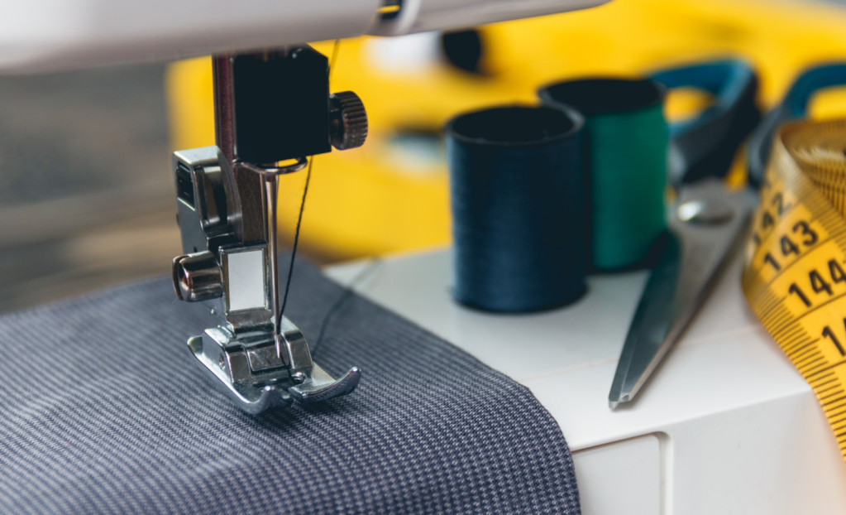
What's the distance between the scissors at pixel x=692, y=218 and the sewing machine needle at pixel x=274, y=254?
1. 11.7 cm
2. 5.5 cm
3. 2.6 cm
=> 1
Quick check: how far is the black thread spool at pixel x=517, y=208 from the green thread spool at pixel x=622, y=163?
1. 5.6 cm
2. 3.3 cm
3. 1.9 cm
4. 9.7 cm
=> 2
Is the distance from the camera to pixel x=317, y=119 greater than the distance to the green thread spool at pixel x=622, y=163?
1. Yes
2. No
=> 2
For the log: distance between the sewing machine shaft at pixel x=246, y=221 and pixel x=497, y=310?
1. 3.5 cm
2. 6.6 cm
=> 2
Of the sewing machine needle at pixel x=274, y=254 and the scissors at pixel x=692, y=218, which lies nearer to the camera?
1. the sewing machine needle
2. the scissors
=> 1
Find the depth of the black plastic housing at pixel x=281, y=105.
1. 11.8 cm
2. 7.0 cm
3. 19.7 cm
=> 3
